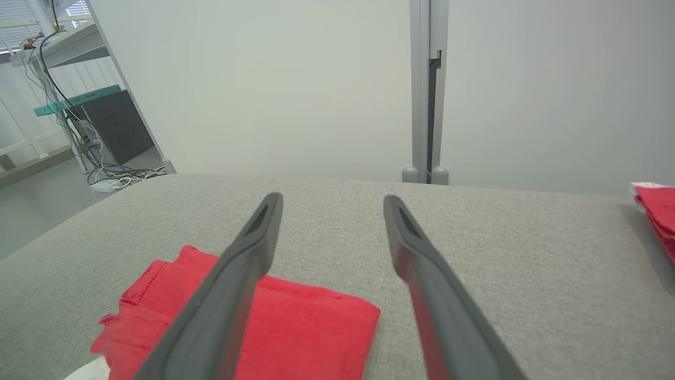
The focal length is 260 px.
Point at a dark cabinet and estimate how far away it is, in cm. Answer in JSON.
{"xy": [117, 126], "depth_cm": 184.2}
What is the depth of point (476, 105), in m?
0.535
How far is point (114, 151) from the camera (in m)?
1.832
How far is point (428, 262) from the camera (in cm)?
7.4
